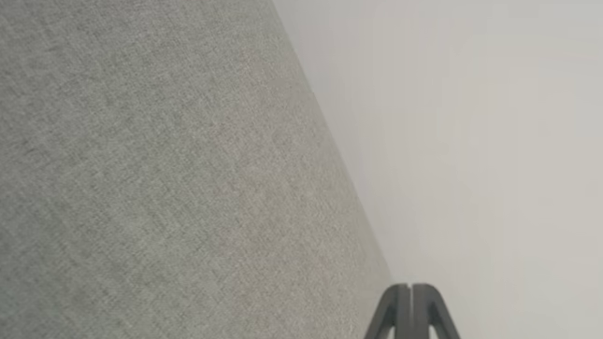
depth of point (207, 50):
11.3 inches
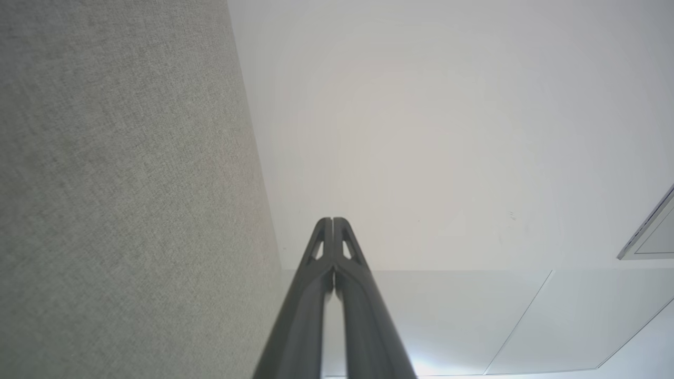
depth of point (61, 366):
4.6 inches
